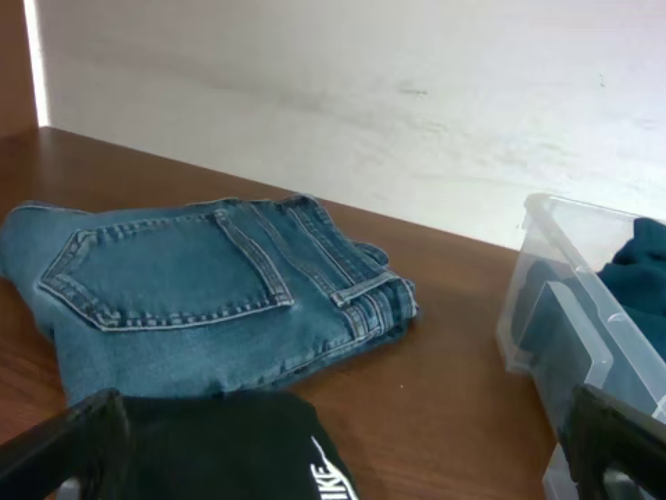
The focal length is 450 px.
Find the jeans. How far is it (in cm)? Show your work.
Position in the image: (203, 299)
Opposite edges: (26, 303), (412, 295)
Apparent size = sqrt((412 - 26)^2 + (303 - 295)^2) = 386 px
Real size: about 26.3 cm
Depth = focal length * real size / apparent size = 450 * 26.3 / 386 = 30.7 cm
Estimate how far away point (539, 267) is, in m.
0.36
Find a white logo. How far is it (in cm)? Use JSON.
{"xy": [332, 474], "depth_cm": 23.2}
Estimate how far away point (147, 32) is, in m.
0.59
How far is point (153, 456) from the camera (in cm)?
20.9
